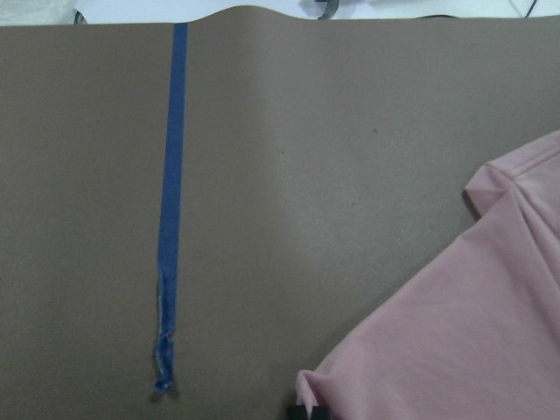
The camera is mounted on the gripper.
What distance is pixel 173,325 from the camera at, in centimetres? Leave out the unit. 18.1
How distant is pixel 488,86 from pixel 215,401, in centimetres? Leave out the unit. 26.2
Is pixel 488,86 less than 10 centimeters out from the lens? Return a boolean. false
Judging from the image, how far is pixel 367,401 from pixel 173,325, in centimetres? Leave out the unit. 8.8
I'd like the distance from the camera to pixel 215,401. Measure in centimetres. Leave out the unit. 16.5
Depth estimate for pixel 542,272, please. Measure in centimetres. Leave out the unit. 20.2
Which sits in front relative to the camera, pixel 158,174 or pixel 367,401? pixel 367,401
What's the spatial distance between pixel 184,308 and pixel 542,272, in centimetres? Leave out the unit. 17.5
